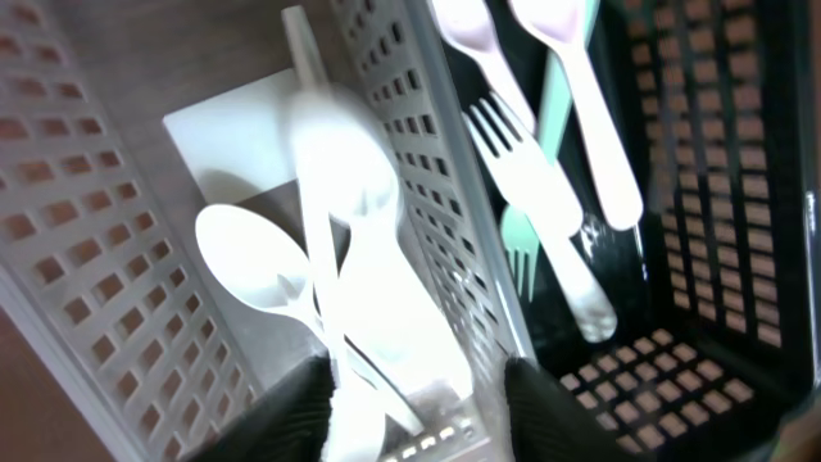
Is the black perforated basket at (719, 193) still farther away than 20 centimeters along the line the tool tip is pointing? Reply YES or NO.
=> NO
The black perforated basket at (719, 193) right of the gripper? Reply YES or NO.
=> YES
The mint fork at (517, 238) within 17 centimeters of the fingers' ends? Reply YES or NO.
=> YES
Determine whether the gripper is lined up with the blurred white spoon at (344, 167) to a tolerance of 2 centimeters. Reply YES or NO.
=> NO
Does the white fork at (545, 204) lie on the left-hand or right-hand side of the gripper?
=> right
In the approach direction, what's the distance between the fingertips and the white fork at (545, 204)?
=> 118 millimeters
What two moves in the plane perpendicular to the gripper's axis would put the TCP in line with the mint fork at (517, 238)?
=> right 52 millimeters, then down 21 millimeters
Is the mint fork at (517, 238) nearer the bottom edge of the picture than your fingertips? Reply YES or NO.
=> NO
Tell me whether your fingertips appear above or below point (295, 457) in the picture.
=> above
